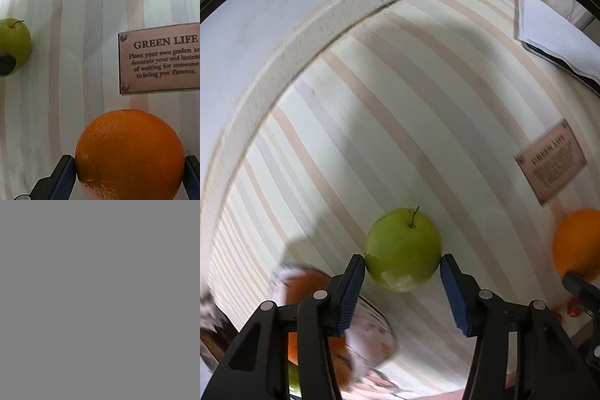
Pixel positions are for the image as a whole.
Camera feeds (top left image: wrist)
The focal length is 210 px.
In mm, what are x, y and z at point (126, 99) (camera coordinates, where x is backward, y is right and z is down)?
(-151, 19, -1)

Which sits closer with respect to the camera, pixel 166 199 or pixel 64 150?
pixel 166 199

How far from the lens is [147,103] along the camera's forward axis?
0.144 m

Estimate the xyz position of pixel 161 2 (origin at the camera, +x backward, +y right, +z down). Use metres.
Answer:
(-0.143, 0.045, -0.075)

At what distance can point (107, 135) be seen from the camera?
0.102 meters

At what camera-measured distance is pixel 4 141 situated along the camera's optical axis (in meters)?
0.218

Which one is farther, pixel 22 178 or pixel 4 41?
pixel 22 178

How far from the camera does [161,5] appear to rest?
0.468 ft

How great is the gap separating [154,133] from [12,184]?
0.188m

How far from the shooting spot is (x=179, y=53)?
5.31 inches

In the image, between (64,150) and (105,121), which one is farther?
(64,150)

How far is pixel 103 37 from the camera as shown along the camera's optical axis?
0.539 feet

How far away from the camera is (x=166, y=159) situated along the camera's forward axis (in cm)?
9.3

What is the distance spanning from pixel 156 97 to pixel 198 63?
0.124 feet

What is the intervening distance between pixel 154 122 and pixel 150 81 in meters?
0.047

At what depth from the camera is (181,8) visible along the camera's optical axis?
13.5 centimetres

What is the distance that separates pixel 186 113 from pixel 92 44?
0.092 meters
